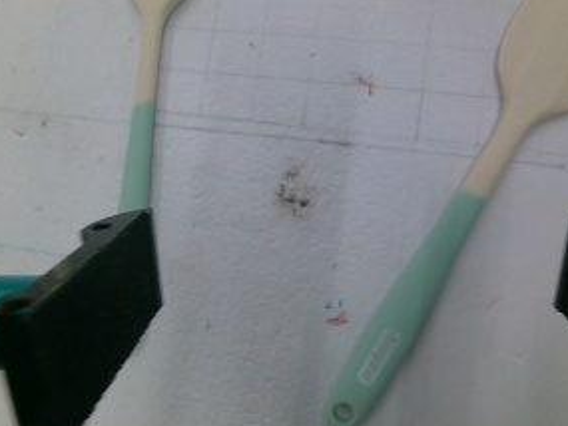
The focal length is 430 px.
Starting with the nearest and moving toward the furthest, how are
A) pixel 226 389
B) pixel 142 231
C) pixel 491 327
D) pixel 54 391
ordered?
1. pixel 54 391
2. pixel 142 231
3. pixel 491 327
4. pixel 226 389

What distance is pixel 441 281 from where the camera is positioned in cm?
16.6

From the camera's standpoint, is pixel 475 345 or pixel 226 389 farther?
pixel 226 389

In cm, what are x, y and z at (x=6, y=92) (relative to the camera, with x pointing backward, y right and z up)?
(-21.7, -13.4, 5.9)

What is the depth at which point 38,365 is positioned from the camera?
6.5 cm

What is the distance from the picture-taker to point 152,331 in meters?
0.19

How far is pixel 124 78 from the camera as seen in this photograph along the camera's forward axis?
0.667 feet

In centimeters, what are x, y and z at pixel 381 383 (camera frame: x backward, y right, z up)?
(-16.9, 3.9, -6.7)

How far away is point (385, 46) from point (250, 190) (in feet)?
0.27

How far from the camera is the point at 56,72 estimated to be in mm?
212

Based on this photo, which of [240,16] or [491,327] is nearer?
[491,327]

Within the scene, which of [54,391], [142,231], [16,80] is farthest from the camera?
[16,80]

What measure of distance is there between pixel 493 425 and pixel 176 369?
0.425 ft

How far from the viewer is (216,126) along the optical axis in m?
0.19

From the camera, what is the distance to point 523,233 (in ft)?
0.53

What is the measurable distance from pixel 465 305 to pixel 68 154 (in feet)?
0.61

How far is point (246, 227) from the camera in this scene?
0.19 metres

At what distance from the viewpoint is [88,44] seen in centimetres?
20.9

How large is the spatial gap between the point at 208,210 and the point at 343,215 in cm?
5.9

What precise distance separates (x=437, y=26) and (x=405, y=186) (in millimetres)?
68

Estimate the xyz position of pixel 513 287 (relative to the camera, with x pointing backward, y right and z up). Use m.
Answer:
(-0.161, 0.089, -0.029)

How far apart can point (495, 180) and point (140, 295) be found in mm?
137

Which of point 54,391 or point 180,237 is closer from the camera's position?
point 54,391
